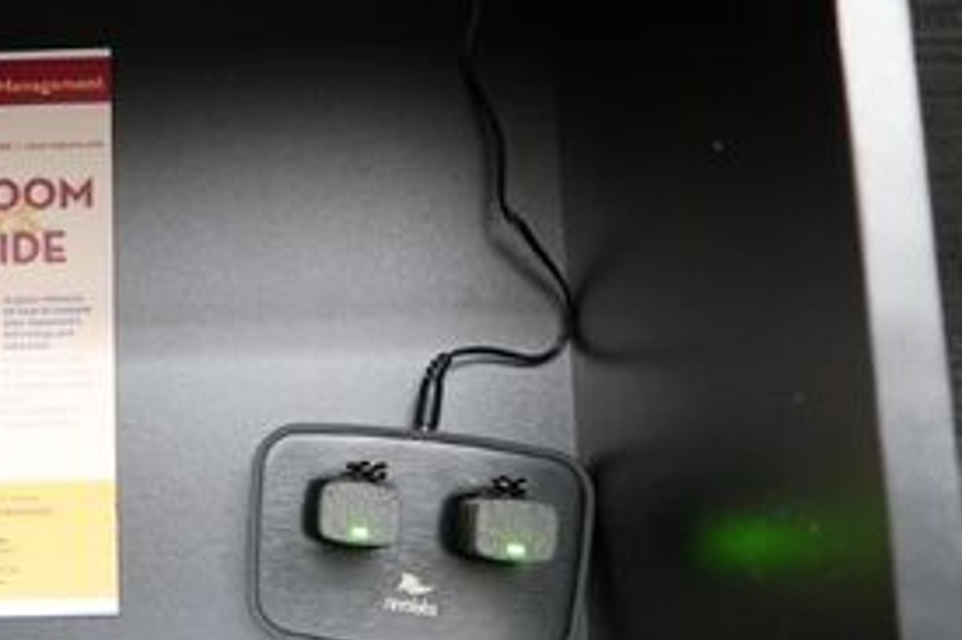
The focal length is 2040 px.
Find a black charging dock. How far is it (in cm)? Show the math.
Position in the image: (432, 554)
Opposite edges: (253, 526), (585, 561)
Apparent size = √((585 - 253)² + (561 - 526)²) = 334 px
Physical size ≈ 12.2 cm
Depth = focal length × physical size / apparent size = 2040 × 12.2 / 334 = 74.5 cm
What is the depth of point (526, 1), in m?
0.801
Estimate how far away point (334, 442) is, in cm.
76.0
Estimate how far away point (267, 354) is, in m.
0.777
